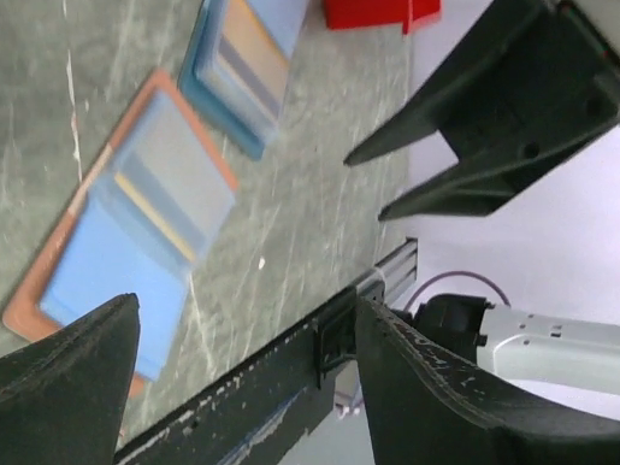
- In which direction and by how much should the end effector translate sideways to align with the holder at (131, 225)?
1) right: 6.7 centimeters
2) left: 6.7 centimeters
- 2
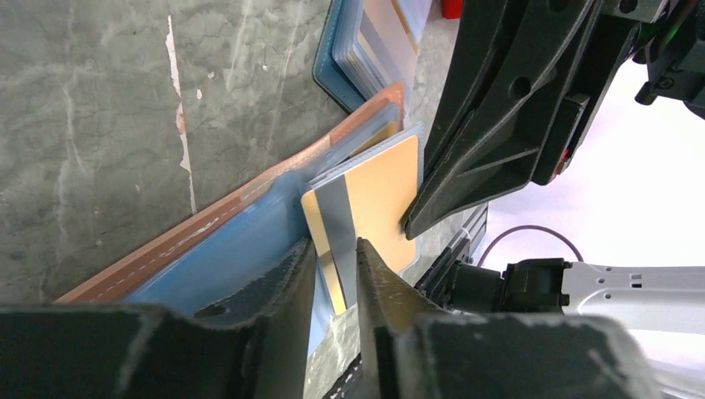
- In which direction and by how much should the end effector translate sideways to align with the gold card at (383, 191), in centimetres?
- right: 2.0 centimeters
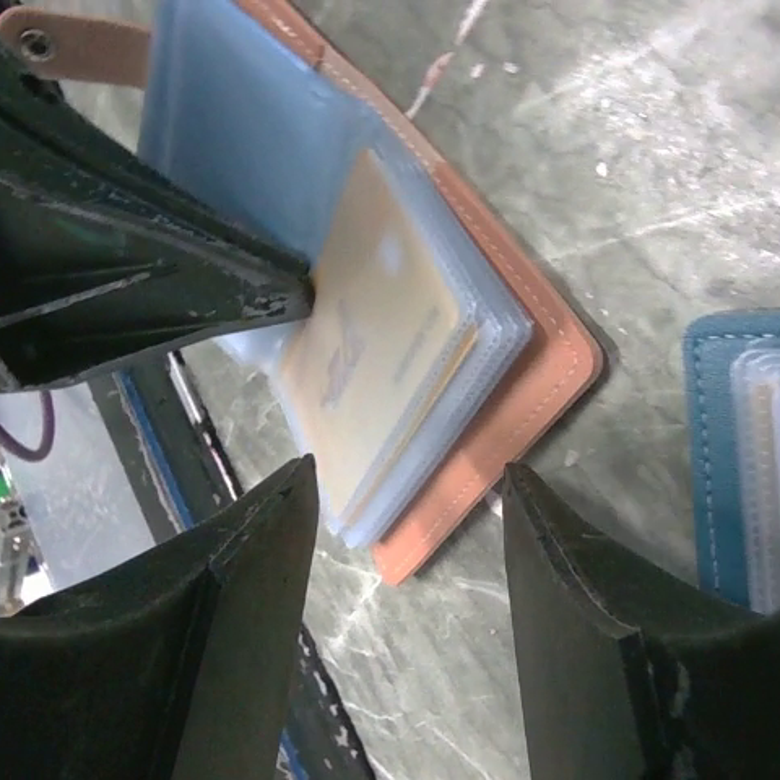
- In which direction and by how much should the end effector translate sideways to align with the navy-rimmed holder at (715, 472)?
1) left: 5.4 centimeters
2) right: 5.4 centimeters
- 2
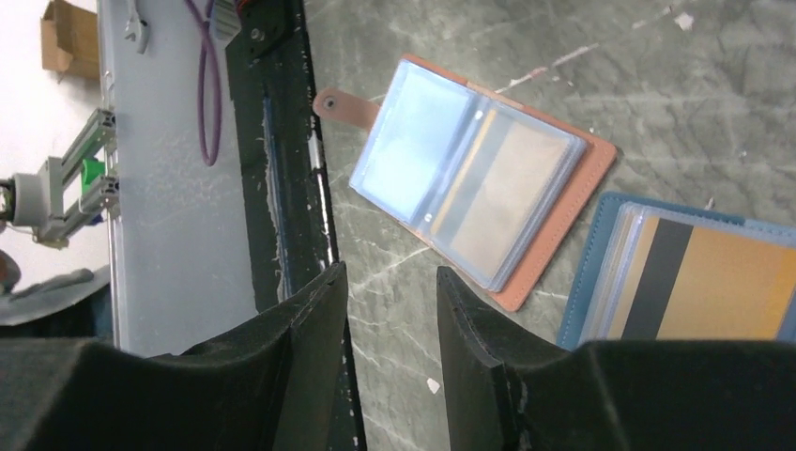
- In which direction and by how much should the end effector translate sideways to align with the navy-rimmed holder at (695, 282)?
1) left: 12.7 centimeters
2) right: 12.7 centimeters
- 2
